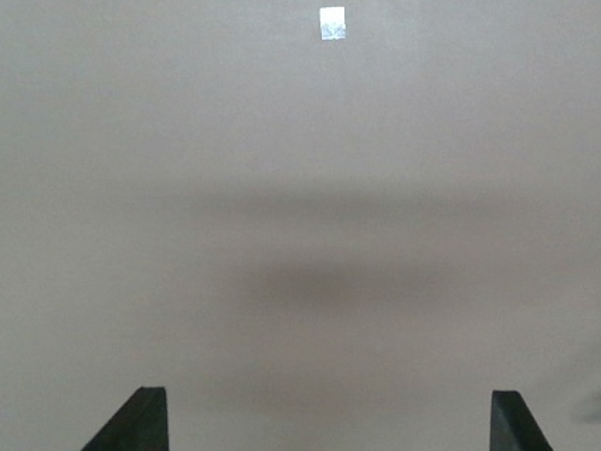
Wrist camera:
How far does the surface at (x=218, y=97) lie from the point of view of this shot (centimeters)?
It's 56.8 centimeters away.
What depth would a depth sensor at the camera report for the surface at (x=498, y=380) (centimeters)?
That's 62.2 centimeters.
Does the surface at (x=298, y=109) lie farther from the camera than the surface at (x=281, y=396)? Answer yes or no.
No.
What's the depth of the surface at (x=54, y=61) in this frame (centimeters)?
Maybe 57.7 centimeters.
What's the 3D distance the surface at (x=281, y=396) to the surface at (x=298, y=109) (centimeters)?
That's roughly 32.9 centimeters.
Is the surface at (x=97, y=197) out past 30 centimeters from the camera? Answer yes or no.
Yes.
